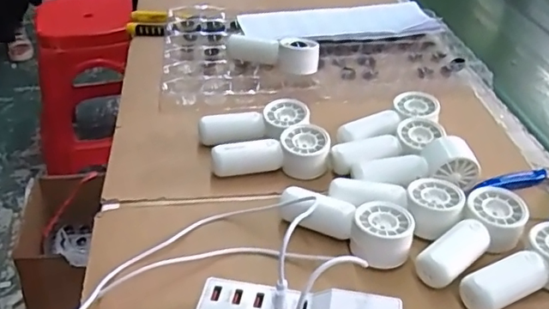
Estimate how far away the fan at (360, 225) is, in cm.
44.1
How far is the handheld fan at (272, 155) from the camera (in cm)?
52.0
